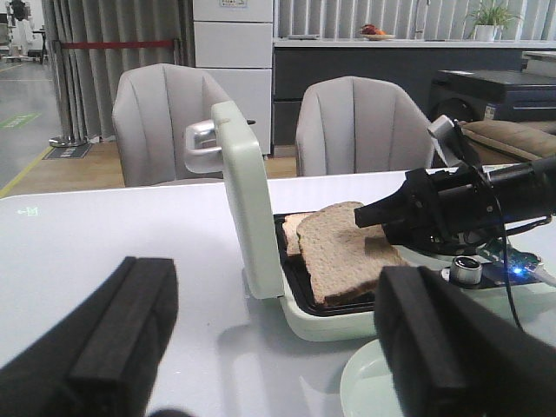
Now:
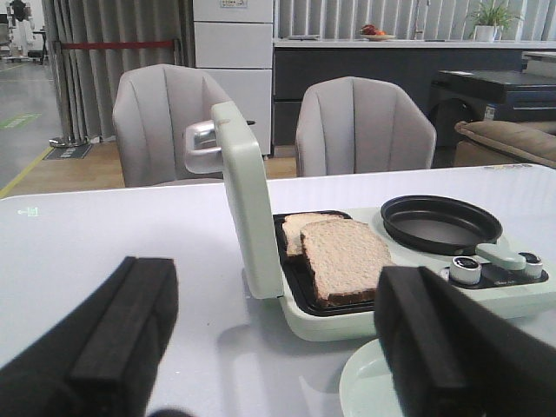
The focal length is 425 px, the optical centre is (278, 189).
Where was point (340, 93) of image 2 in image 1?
[340, 93]
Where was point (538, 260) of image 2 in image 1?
[538, 260]
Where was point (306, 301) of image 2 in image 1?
[306, 301]
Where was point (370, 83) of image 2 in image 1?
[370, 83]
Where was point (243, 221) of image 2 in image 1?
[243, 220]
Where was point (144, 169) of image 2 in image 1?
[144, 169]
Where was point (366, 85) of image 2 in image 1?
[366, 85]
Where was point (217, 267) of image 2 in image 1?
[217, 266]
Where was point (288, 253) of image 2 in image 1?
[289, 252]
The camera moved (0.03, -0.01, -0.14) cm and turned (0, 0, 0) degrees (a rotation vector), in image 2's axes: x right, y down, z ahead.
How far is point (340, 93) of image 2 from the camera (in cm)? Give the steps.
Same point in image 1: (340, 93)
Lens distortion: small
With the camera's turn undone = (340, 93) rotated by (0, 0, 0) degrees = (340, 93)
Shift in x = 340 - 340 = 0 px, too small to triangulate
Depth by eye ≈ 147.0 cm
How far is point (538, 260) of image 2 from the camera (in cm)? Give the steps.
Same point in image 1: (538, 260)
Lens distortion: small
With the camera's turn undone = (538, 260) rotated by (0, 0, 0) degrees = (538, 260)
Shift in x = 538 - 538 = 0 px, too small to triangulate
Depth by eye ≈ 51.5 cm
